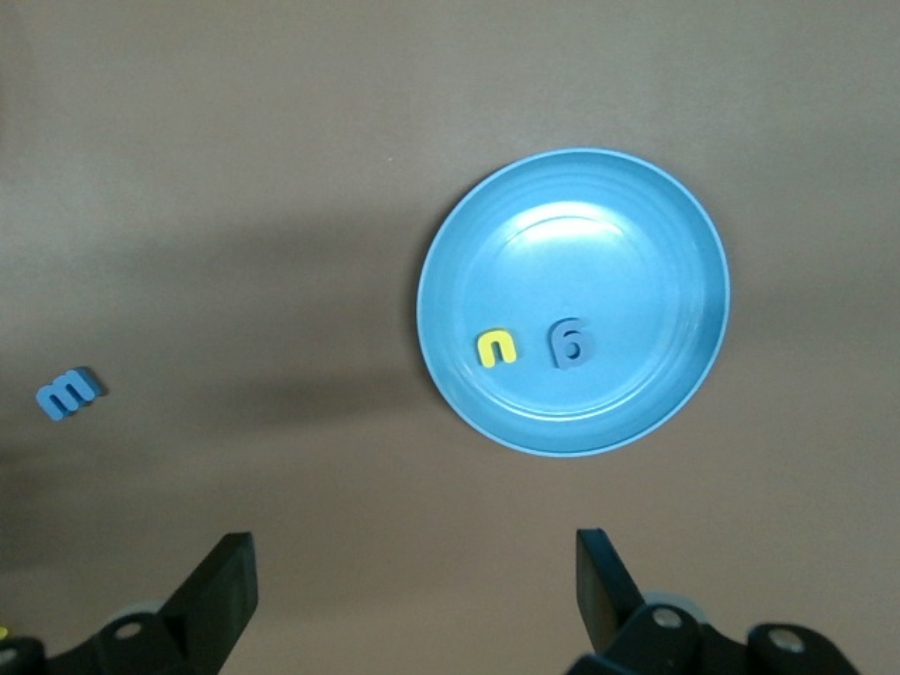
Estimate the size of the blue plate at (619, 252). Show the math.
Physical span ≈ 19.7 cm
Edges: (416, 302), (729, 302)
Apparent span = 729 - 416 = 313 px
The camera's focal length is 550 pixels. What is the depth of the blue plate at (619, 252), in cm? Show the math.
Depth = focal length · physical span / apparent span = 550 · 19.7 / 313 = 34.6 cm
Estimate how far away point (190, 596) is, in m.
0.116
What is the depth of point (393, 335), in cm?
36.7
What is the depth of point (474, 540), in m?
0.409
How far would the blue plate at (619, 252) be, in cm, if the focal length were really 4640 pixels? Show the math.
Depth = focal length · physical span / apparent span = 4640 · 19.7 / 313 = 292.0 cm
